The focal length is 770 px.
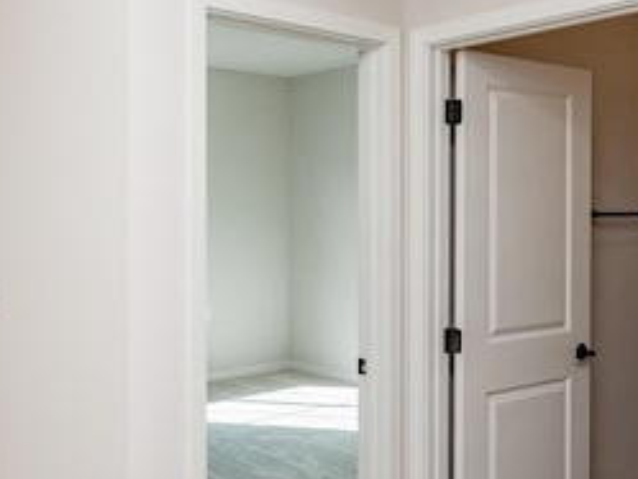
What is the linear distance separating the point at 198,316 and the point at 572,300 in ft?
5.46

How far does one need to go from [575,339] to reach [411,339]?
80cm

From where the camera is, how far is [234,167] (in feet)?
23.3

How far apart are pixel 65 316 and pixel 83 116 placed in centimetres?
62

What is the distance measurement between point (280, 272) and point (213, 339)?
100 cm

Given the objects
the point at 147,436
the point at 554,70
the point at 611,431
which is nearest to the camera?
the point at 147,436

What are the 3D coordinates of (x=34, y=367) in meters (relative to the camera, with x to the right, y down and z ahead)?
(-0.96, 0.43, 2.46)

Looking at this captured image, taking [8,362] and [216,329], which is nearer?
[8,362]

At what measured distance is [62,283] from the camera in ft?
7.58

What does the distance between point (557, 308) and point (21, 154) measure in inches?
82.2

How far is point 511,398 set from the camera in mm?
2954

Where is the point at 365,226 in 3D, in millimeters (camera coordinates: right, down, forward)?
(146, -44, 2765)

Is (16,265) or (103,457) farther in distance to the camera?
(16,265)

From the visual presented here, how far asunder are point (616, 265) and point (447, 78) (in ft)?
4.85

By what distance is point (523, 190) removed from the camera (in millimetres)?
2991

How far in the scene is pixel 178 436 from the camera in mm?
2128

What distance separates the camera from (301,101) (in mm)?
7424

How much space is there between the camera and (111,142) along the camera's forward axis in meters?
2.09

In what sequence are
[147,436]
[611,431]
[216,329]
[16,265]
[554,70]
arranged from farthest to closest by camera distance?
[216,329], [611,431], [554,70], [16,265], [147,436]

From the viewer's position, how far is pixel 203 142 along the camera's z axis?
2219 mm

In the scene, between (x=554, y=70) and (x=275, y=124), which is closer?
(x=554, y=70)

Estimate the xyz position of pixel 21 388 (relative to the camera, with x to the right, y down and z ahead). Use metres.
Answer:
(-1.04, 0.52, 2.54)

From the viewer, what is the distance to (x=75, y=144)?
7.37 feet
